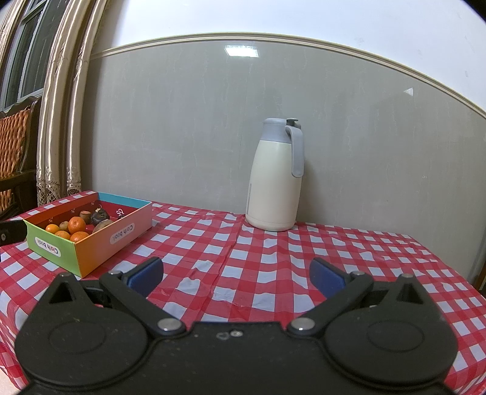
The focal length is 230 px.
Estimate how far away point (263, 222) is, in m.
0.535
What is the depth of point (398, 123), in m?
0.534
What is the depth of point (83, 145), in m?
0.717
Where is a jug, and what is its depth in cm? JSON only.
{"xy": [275, 179], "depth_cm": 50.8}
